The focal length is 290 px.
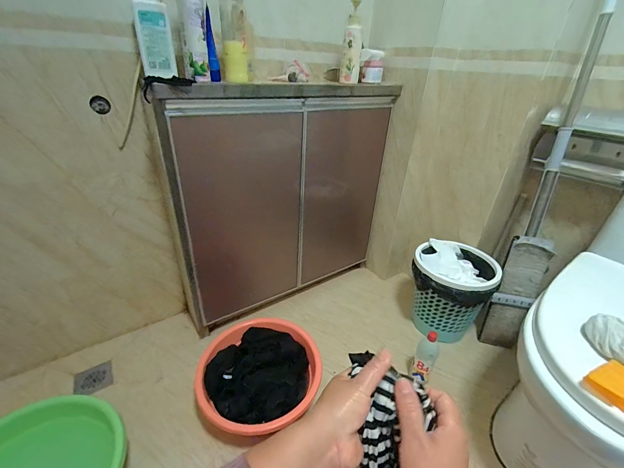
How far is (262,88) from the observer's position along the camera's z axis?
0.75 m

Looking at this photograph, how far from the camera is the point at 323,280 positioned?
1323 mm

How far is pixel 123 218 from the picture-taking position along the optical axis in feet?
3.04

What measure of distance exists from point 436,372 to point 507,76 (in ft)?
3.00

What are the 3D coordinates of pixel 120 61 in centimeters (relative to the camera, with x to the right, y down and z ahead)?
(-46.1, -41.4, 70.3)

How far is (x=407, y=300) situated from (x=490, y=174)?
0.60 meters

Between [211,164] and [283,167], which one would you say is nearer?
[211,164]

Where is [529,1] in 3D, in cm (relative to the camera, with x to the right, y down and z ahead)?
(56.0, -59.8, 75.4)

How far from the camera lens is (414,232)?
1.26m

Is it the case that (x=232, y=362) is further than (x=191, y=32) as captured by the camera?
Yes

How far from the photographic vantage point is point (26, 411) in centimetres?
67.2

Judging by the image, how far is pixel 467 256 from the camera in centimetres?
106.7

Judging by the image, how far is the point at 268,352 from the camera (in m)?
0.89

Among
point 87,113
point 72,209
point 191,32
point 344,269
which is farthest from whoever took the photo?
point 344,269

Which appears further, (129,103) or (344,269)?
(344,269)

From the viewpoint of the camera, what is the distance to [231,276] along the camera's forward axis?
3.350 ft

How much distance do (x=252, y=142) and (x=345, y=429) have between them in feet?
2.50

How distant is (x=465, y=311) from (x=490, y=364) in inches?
8.88

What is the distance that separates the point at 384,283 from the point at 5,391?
1.33m

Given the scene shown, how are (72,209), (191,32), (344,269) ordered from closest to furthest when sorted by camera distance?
(191,32) < (72,209) < (344,269)

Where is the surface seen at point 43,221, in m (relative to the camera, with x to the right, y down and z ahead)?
(-0.736, -0.035, 0.801)

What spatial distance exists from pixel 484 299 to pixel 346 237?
573 millimetres

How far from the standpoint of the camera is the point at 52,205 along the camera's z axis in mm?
782
